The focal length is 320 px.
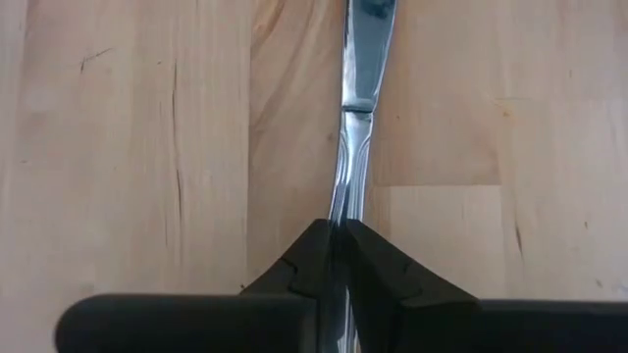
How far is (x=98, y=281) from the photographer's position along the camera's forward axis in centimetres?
8.7

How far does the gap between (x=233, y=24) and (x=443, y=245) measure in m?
0.087

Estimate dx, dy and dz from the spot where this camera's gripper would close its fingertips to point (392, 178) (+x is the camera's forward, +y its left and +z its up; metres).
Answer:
(-0.021, -0.012, 0.018)

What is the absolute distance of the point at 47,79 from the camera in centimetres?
9.3

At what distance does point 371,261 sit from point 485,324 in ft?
0.128

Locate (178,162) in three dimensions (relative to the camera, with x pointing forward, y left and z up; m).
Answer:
(0.091, 0.038, 0.005)

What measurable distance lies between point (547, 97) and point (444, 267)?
5.7 centimetres

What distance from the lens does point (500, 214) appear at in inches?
3.42

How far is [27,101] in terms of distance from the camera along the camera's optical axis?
0.305ft

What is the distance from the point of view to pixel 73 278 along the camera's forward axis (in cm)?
8.8

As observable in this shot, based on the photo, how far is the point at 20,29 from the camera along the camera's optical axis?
94mm

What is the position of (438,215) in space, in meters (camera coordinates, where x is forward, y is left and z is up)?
(0.087, -0.035, -0.010)

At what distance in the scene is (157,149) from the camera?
0.091 metres

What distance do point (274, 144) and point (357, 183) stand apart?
0.026 meters

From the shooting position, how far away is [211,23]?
0.305 feet

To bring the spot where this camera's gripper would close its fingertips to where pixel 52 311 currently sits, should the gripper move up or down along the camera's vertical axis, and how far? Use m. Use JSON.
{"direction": "down", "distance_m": 0.020}

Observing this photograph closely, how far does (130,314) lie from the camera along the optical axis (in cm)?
3.4

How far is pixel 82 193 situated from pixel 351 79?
0.084 metres

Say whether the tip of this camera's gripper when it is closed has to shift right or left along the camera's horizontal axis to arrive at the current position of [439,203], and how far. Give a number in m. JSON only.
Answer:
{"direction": "right", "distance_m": 0.024}

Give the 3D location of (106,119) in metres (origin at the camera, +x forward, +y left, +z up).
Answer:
(0.092, 0.060, 0.017)

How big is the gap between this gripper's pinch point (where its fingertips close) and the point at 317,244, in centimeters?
3.0

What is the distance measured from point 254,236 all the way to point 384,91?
0.054m
